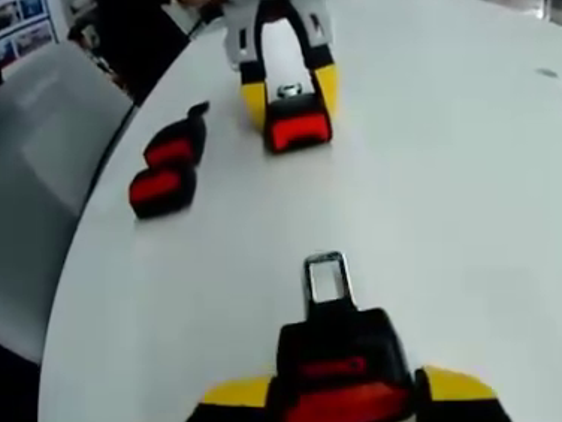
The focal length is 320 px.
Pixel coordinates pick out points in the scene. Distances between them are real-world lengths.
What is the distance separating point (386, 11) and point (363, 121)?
26.89 inches

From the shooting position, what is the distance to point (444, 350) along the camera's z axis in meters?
0.118

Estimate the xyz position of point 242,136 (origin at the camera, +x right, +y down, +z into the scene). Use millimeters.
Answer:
(-38, -71, 298)

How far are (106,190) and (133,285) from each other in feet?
0.503

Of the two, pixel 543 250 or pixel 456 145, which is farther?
pixel 456 145

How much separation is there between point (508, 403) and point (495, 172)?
0.161 meters

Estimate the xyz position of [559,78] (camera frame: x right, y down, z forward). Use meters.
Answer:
(0.393, -0.212, 0.297)

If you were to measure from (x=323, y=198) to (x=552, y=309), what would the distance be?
0.157m

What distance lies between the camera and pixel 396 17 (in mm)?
634

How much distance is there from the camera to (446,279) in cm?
14.4

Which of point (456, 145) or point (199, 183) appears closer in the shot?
point (456, 145)

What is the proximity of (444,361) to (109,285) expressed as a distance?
0.709 feet

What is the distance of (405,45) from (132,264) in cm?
48.6

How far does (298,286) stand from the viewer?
0.540ft

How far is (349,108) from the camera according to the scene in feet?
0.964

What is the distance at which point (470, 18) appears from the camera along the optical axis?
23.29 inches

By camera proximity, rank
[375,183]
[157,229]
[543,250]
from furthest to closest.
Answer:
1. [157,229]
2. [375,183]
3. [543,250]

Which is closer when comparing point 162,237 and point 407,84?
point 162,237

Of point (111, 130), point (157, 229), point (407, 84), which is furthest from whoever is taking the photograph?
point (111, 130)

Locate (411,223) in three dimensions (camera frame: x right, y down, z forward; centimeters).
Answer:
(7.7, 0.7, 17.5)

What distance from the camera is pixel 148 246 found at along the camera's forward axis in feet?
0.715

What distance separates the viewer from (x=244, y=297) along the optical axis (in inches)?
6.62

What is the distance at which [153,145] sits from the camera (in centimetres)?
26.4
